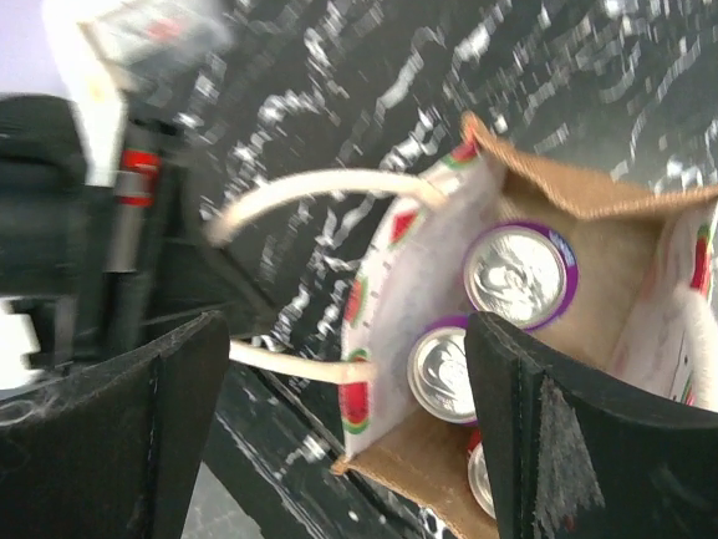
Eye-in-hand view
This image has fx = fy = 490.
distance the purple cans at pixel column 446, row 372 and the surface at column 568, row 524
Round it.

0.21 meters.

Find the distance between the purple cans at pixel column 446, row 372 and the camera. Round it.

0.28 meters.

Where along the depth axis is the surface at column 81, row 384, counting from the camera? Round it.

0.09 meters.

depth check: the surface at column 178, row 141 beyond the surface at column 462, row 121?

No.

what is distance between the surface at column 178, row 141 and the surface at column 631, row 248
Round it.

0.30 meters.

Is the surface at column 568, row 524 nearer to the point the photo was taken from than the surface at column 331, row 181?

Yes.

What depth would a depth sensor at the camera report for the surface at column 631, row 248? Round it.

0.34 meters.

